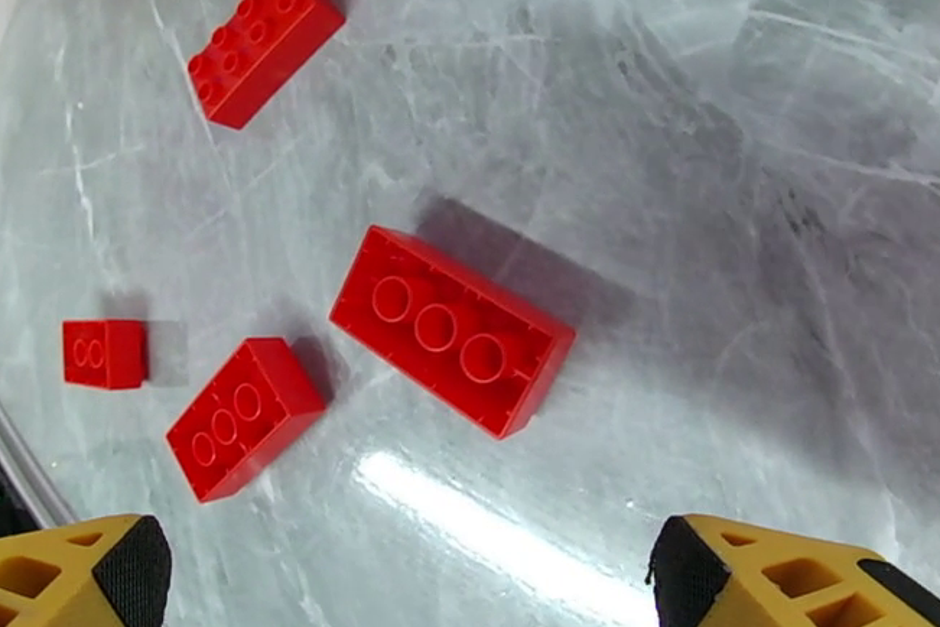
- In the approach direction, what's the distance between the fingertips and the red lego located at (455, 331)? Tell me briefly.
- 7.6 cm ahead.
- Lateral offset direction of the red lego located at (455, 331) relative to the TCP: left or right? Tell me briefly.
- For the red lego located at (455, 331), it's right.
